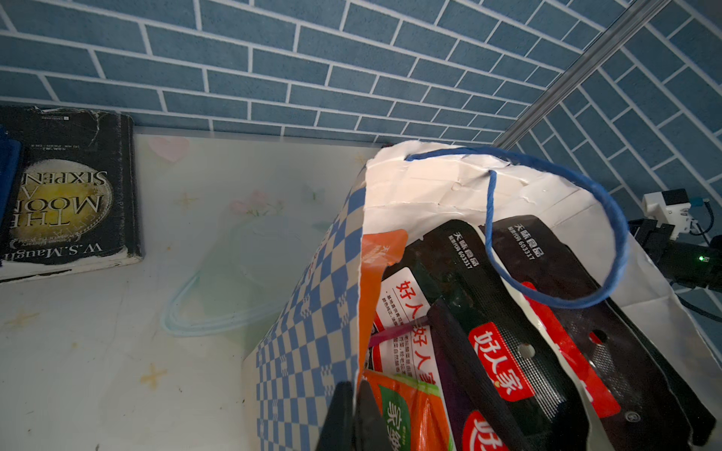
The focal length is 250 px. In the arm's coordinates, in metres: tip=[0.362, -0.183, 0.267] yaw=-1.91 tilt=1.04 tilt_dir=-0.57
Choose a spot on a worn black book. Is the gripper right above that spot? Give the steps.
Worn black book: pixel (73, 223)
Going straight down, the gripper lands at: (273, 395)
Error right in the image ≈ -0.248 m
Error up in the image ≈ 0.159 m
Image right, in the arm's axes = (cos(yaw), sin(yaw)) = (cos(-1.91), sin(-1.91)) = (-0.333, -0.943)
Image up, in the arm's axes = (-sin(yaw), cos(yaw)) = (0.943, -0.333)
Move = error right · image right + error up · image up = -0.248 · (-0.333, -0.943) + 0.159 · (0.943, -0.333) = (0.233, 0.181) m
New position = tip + move = (0.362, -0.183) + (0.233, 0.181) = (0.595, -0.002) m
Length of the move = √(0.233² + 0.181²) = 0.295 m
Lined up (within 0.02 m)? 0.295 ≥ 0.02, so no
